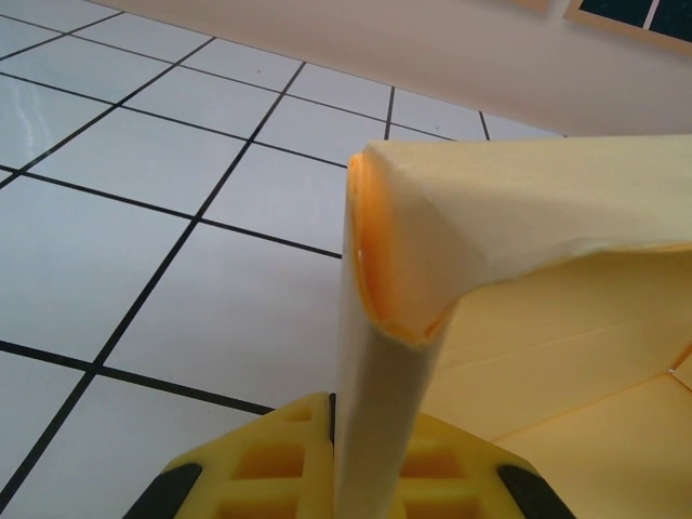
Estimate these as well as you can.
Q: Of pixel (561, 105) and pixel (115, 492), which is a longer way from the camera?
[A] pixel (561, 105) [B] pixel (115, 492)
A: A
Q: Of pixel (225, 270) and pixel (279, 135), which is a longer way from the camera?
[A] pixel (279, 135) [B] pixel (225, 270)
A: A
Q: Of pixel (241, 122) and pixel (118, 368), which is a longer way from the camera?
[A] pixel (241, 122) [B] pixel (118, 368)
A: A
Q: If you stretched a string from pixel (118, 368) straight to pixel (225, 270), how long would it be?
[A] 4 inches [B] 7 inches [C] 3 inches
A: C
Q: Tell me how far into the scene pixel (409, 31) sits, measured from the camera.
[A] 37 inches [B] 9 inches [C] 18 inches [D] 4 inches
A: C
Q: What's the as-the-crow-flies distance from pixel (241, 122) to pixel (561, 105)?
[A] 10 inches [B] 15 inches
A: B
